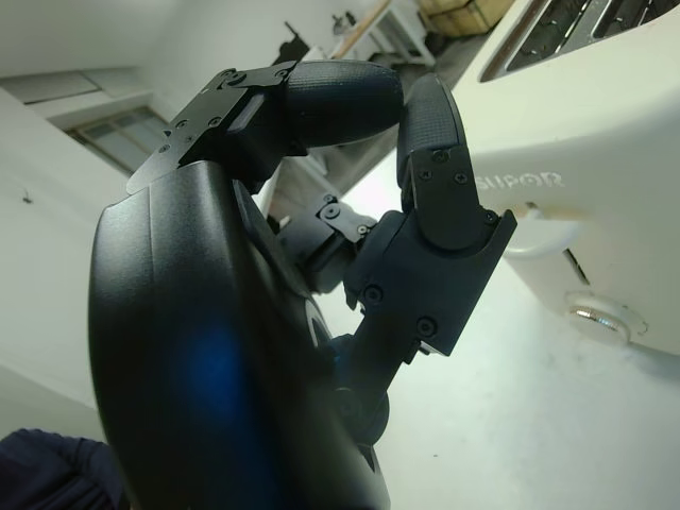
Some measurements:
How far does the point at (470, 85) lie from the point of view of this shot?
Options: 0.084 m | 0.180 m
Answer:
0.180 m
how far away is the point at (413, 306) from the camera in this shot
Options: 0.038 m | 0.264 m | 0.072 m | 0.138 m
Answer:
0.072 m
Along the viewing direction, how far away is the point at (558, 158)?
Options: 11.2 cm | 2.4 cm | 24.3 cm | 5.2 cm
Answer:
11.2 cm
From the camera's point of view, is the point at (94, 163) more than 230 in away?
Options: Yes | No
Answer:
No
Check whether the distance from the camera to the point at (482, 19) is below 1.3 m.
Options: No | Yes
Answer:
No
